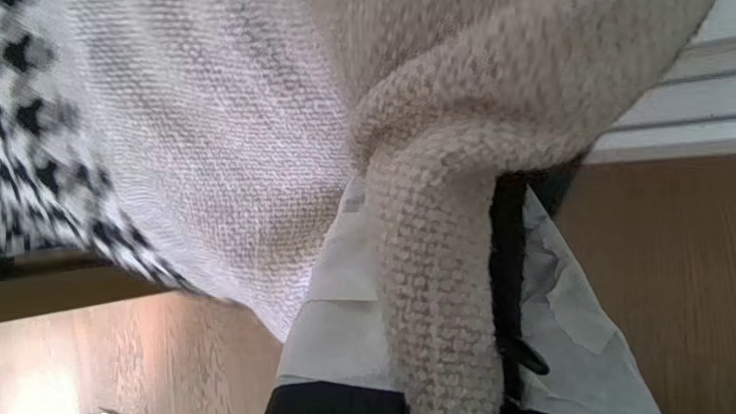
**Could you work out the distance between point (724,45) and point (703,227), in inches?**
7.4 inches

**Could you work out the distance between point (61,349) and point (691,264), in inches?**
79.3 inches

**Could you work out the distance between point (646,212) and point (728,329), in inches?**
5.6 inches

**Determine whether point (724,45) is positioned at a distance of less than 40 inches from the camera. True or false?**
True

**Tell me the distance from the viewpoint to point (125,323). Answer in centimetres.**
172.2 centimetres

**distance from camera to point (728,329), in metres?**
0.608 metres

